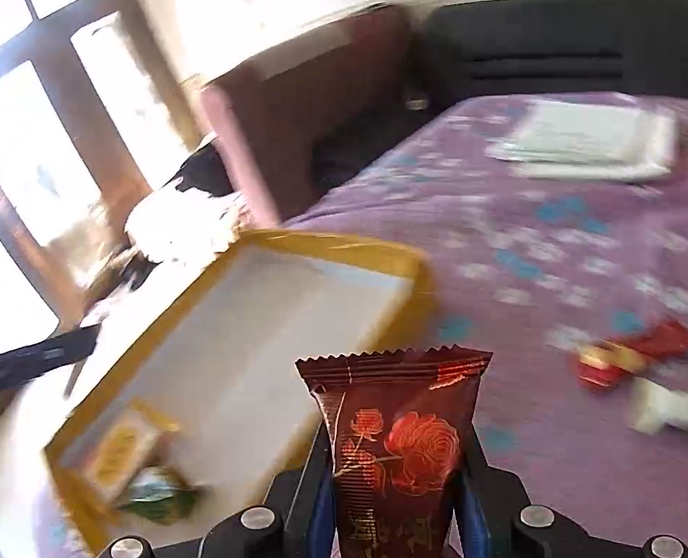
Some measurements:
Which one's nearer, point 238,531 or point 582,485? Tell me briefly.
The closer one is point 238,531.
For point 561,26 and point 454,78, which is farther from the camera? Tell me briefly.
That's point 454,78.
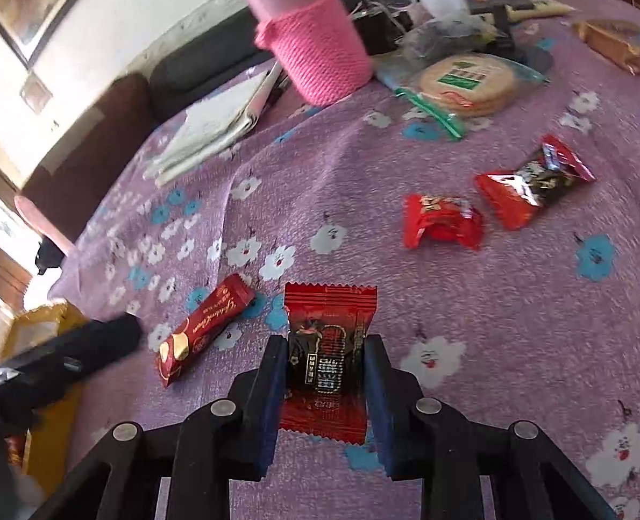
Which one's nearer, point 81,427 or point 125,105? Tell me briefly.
The closer one is point 81,427.
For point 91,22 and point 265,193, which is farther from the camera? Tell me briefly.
That's point 91,22.
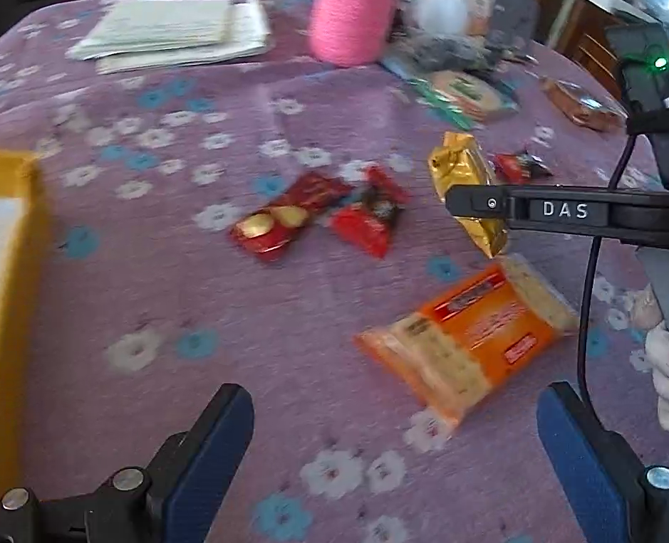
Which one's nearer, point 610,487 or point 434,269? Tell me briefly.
The closer one is point 610,487.
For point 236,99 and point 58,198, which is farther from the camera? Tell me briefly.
That's point 236,99.
